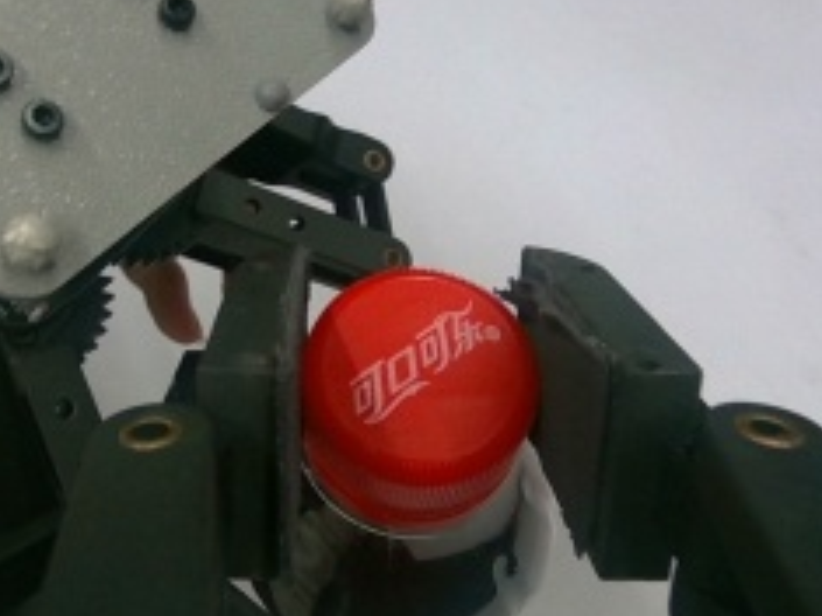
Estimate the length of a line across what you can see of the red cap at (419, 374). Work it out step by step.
True span ≈ 3.6 cm
Endpoints: (419, 271), (419, 526)
Span in the image = 526 − 271 = 255 px
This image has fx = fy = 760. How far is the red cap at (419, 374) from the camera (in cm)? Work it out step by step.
Depth = focal length × true span ÷ span in the image = 760 × 3.6 ÷ 255 = 10.7 cm
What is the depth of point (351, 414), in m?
0.10
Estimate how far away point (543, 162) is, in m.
0.35
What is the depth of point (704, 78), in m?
0.37
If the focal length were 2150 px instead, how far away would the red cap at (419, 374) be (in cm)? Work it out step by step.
Depth = focal length × true span ÷ span in the image = 2150 × 3.6 ÷ 255 = 30.4 cm
